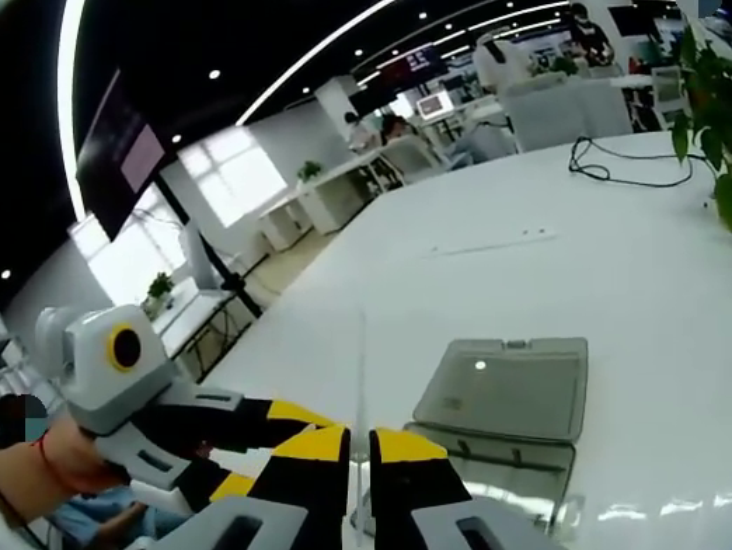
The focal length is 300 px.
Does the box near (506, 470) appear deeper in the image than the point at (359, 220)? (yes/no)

no

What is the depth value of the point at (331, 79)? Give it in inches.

200 inches

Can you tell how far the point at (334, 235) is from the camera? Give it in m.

4.06 metres

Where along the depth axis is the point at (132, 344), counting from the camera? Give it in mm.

130 millimetres

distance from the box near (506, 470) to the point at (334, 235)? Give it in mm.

3969 millimetres

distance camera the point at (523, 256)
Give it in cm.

44 centimetres

